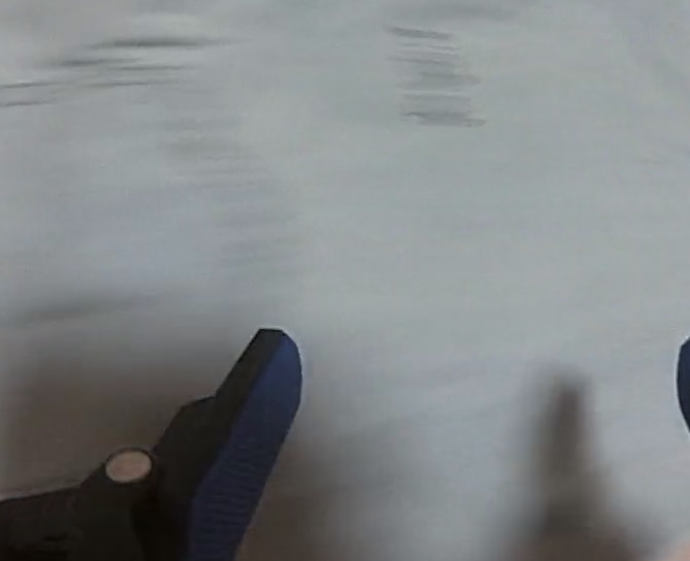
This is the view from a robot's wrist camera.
From the viewpoint of this photo, pixel (x=271, y=104) is 17 centimetres away.
Along the camera's viewing axis, pixel (x=439, y=199) is 17 centimetres out.
Pixel (x=512, y=273) sits 17 centimetres from the camera.
Pixel (x=416, y=303) is at a depth of 16 centimetres.
